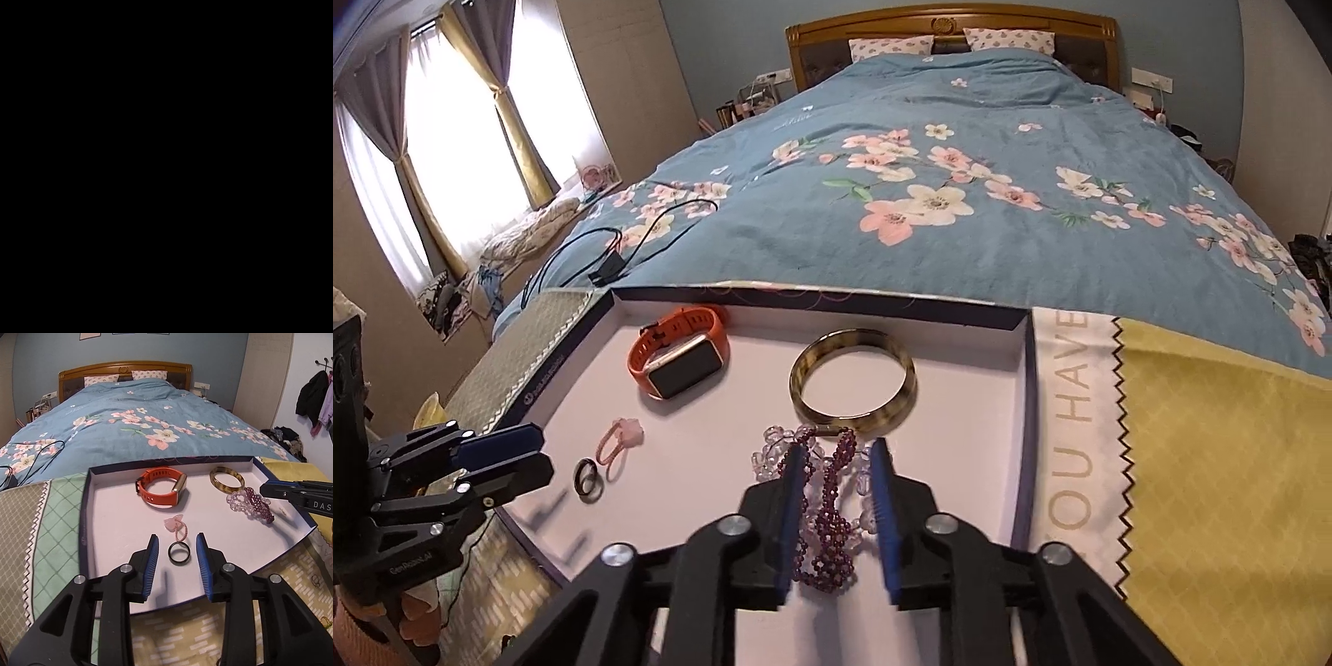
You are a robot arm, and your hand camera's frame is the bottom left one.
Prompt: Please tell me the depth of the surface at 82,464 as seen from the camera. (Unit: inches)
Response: I'd say 14.0 inches.

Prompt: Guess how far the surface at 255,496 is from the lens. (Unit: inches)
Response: It's about 8.0 inches away.

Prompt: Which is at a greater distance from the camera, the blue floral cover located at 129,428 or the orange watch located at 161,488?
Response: The blue floral cover is further away.

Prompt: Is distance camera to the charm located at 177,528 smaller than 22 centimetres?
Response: yes

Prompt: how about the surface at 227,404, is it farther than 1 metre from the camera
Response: yes

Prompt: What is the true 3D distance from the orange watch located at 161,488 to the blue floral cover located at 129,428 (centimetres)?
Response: Around 36.3 centimetres.

